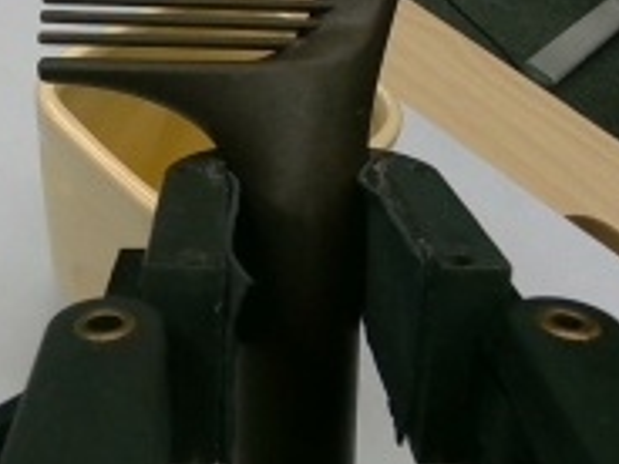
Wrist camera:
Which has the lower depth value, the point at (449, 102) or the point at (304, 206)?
The point at (304, 206)

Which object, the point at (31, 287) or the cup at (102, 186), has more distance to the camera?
The point at (31, 287)

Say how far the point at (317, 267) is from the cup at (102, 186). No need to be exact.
Around 106 mm

